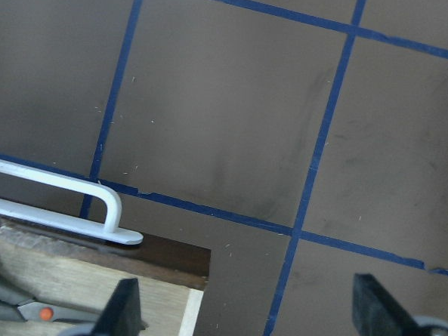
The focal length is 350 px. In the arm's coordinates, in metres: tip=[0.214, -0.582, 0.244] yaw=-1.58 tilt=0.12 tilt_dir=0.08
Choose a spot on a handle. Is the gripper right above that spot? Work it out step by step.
Handle: pixel (65, 181)
Going straight down, the gripper lands at: (232, 208)
Gap right in the picture: about -0.122 m
Gap up in the picture: about 0.043 m
Picture right, in the arm's axes = (cos(yaw), sin(yaw)) = (cos(-1.58), sin(-1.58)) = (-0.009, -1.000)
Picture up, in the arm's axes = (-sin(yaw), cos(yaw)) = (1.000, -0.009)
Move = gap right * picture right + gap up * picture up = -0.122 * (-0.009, -1.000) + 0.043 * (1.000, -0.009) = (0.044, 0.122) m
New position = tip + move = (0.214, -0.582) + (0.044, 0.122) = (0.258, -0.460) m
Length of the move = sqrt(0.044^2 + 0.122^2) = 0.130 m
Lined up (within 0.02 m)? 0.130 >= 0.02, so no
